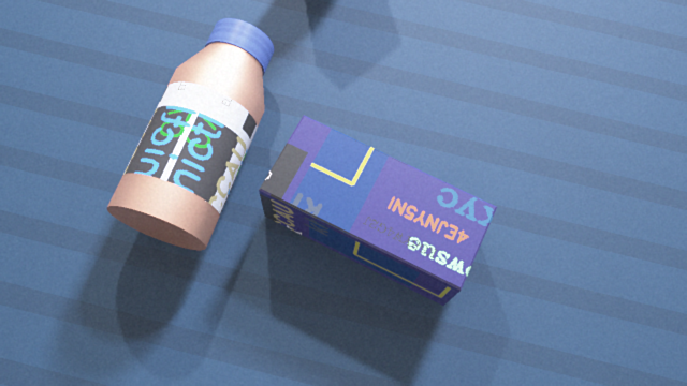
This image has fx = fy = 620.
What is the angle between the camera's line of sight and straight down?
21 degrees
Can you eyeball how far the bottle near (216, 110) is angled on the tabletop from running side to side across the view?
72 degrees
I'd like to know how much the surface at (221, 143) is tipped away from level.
44 degrees
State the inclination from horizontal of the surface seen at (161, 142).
17 degrees
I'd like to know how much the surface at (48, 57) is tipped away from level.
0 degrees
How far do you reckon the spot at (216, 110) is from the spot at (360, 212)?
0.07 m
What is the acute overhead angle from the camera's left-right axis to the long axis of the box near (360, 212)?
27 degrees
